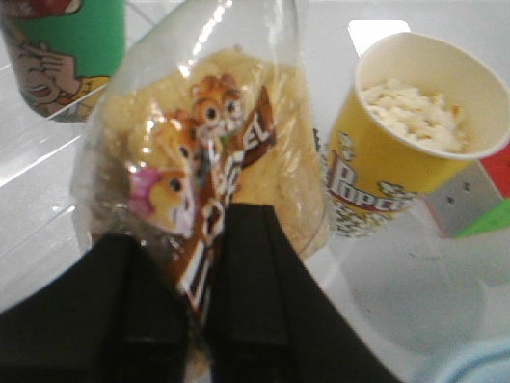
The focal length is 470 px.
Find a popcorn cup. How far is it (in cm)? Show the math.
Location: (380, 170)
Edge pixels: (358, 63), (439, 186)
Size in pixels = sqrt((439 - 358)**2 + (186 - 63)**2) = 147 px
Actual size ~ 10.7 cm
Distance from the camera = focal length * actual size / size in pixels = 470 * 10.7 / 147 = 34.2 cm
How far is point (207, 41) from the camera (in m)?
0.128
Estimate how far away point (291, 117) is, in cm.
13.8
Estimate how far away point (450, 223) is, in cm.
46.9
